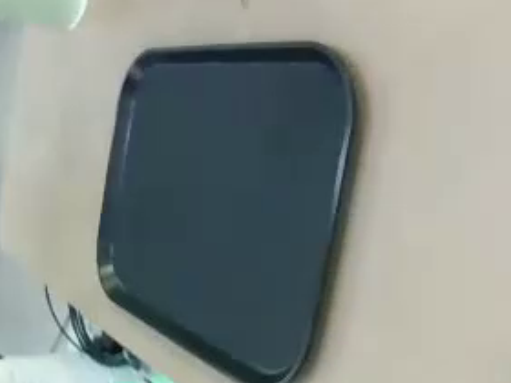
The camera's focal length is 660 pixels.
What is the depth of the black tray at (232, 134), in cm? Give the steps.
True span ≈ 26.6 cm
Edge pixels: (197, 355), (249, 45)
Apparent span = sqrt((249 - 197)^2 + (355 - 45)^2) = 314 px
Depth = focal length * true span / apparent span = 660 * 26.6 / 314 = 55.9 cm
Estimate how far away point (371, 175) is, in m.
0.429
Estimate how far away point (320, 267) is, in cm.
45.0
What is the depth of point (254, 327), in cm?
52.0
